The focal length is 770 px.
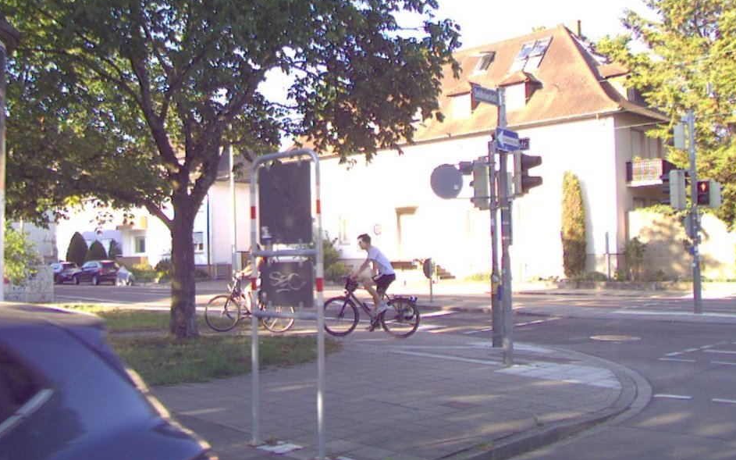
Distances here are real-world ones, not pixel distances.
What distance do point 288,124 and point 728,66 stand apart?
24351 millimetres

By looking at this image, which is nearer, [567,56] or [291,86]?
[291,86]

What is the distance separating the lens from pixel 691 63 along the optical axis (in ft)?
111

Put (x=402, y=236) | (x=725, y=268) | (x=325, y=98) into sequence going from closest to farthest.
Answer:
(x=325, y=98) < (x=725, y=268) < (x=402, y=236)

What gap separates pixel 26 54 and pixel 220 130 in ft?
13.7

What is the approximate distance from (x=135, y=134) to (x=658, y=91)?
26684mm

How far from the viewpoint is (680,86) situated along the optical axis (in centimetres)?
3152

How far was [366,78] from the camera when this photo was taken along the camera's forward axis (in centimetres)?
1268

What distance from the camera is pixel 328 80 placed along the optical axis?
1410cm

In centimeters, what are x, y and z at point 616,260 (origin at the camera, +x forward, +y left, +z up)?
(3643, -1066, -127)

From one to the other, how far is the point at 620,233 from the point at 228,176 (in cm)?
2845

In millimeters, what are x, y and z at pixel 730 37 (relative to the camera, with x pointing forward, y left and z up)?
(31926, -13344, 6979)

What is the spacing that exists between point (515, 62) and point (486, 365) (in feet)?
118

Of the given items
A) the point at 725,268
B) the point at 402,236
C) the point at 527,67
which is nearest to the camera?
the point at 725,268

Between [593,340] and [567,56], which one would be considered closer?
[593,340]

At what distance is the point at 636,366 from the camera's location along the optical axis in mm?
11379

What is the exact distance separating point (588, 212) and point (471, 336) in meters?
23.7

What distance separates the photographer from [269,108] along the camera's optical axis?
50.6 ft

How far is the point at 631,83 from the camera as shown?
39.8 metres

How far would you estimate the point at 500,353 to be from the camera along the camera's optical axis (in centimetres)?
1197

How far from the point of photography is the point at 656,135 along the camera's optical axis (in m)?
40.0

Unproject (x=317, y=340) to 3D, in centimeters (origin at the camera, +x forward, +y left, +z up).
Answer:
(1268, 85, -174)

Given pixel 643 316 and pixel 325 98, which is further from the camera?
pixel 643 316
